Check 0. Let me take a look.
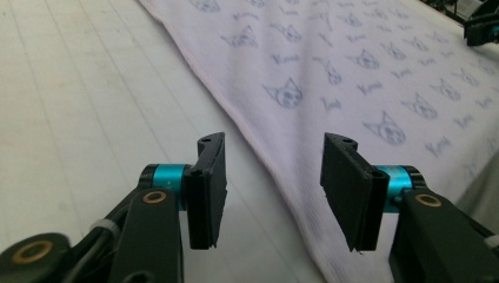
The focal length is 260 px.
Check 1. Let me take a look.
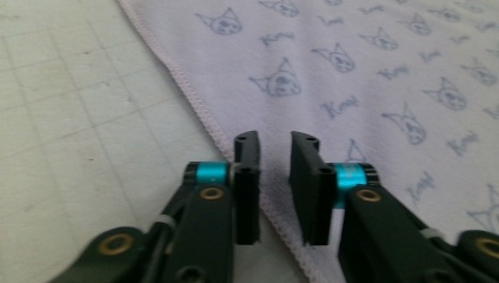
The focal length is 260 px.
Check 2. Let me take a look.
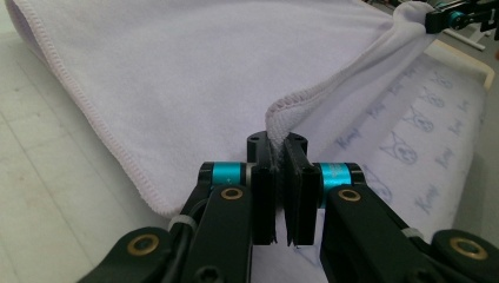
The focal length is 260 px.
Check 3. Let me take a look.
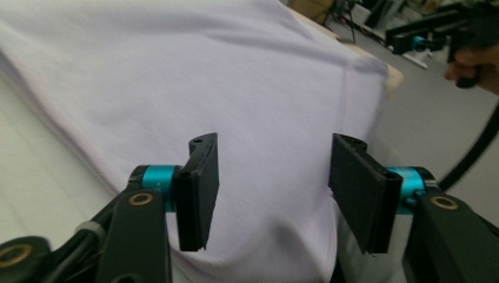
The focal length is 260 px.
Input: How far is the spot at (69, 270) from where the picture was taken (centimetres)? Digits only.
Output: 5.1
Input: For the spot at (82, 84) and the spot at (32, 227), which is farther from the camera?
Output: spot at (82, 84)
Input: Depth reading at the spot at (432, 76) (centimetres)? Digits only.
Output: 264.3
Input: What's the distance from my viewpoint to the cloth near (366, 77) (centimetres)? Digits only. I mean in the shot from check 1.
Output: 16.9
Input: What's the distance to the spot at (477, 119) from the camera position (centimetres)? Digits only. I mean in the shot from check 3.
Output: 212.3
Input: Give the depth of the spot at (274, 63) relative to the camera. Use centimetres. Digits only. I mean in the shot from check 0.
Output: 19.5
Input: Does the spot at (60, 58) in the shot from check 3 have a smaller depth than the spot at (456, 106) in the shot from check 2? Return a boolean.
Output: True
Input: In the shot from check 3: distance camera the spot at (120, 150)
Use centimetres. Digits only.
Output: 16.0
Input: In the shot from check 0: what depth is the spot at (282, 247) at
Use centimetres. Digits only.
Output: 10.7
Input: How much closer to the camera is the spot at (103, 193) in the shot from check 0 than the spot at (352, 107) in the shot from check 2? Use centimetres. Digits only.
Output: 10.0
